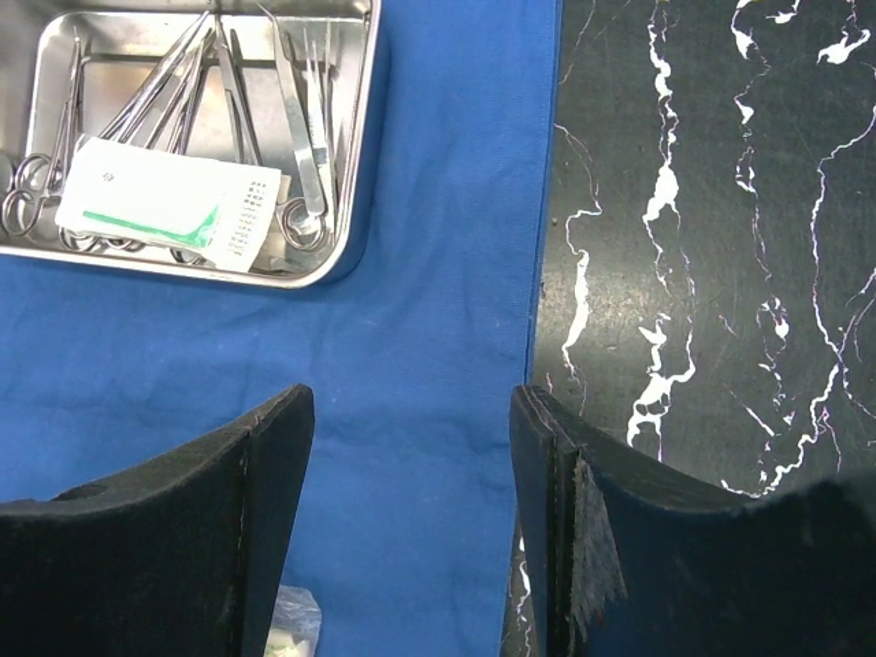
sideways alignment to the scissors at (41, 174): 22.6 centimetres to the left
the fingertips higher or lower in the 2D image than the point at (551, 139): lower
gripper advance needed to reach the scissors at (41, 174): 19.8 centimetres
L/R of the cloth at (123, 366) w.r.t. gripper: left
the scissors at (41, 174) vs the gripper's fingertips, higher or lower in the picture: higher
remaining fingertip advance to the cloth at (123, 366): 10.0 centimetres
